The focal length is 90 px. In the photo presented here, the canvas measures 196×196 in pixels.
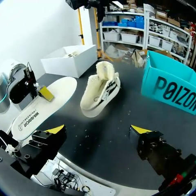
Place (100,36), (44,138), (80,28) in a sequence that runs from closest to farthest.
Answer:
(44,138), (80,28), (100,36)

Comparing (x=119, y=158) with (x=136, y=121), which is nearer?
(x=119, y=158)

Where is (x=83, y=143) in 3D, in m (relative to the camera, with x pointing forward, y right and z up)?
(0.261, -0.047, -0.153)

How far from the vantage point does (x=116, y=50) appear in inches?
85.98

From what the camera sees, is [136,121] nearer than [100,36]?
Yes

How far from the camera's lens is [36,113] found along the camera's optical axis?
0.165 meters

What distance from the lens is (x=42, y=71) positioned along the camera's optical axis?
4.418 feet

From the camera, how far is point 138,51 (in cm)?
160.3

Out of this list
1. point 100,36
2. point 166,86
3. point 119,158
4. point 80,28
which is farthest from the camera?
point 100,36

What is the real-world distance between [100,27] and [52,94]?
96.55 inches

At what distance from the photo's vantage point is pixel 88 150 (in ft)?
0.797

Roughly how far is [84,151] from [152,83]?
370mm

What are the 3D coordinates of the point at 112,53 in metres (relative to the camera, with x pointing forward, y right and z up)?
(2.290, 0.444, 1.326)

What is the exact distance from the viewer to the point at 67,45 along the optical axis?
1577mm

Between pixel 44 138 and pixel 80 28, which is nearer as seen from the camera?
pixel 44 138

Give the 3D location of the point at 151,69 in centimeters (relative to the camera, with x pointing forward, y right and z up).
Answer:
(27.6, 20.7, 11.0)

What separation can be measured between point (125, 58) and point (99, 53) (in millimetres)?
827

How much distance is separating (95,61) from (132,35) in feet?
5.509

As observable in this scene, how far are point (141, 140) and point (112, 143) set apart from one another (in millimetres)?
211

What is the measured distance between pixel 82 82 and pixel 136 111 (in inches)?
13.18

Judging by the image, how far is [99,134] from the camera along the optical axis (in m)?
0.279

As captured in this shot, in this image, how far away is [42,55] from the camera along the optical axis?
1.202 metres

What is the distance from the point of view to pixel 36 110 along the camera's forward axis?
0.169 meters
